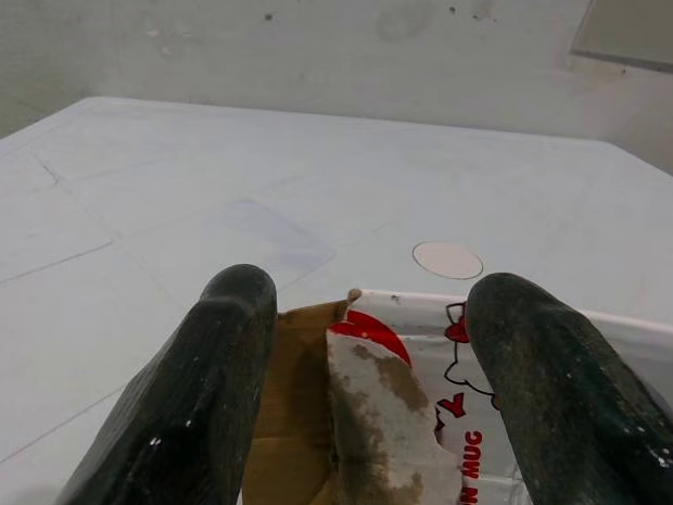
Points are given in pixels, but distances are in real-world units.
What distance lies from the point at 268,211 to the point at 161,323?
5.94 inches

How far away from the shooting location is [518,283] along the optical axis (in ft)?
0.308

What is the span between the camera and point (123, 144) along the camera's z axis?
18.61 inches

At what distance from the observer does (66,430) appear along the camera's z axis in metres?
0.169

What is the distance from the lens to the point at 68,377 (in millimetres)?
192

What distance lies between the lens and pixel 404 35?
670mm

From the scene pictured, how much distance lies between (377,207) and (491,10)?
18.93 inches

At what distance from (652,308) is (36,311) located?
372 mm

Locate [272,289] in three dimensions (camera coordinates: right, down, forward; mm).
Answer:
(-16, 9, 112)

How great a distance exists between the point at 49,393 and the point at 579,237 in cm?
39.2

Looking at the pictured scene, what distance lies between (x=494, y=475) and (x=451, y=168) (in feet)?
1.405

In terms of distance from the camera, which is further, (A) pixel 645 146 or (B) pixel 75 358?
(A) pixel 645 146

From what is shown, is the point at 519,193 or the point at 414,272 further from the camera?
the point at 519,193

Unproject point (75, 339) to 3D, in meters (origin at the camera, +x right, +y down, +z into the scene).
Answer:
(-0.124, 0.041, 0.212)

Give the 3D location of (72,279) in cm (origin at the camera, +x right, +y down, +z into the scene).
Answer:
(-15.0, 1.5, 25.3)

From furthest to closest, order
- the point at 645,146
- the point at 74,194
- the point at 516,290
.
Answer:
the point at 645,146 > the point at 74,194 > the point at 516,290

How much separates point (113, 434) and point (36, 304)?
0.214m

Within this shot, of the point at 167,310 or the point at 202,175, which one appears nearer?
the point at 167,310

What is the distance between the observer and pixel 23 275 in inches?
9.91

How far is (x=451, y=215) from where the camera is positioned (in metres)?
0.388

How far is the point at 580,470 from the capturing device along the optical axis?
0.061 m

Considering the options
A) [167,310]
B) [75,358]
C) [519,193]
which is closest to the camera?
[75,358]

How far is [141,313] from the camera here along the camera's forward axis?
0.766 feet
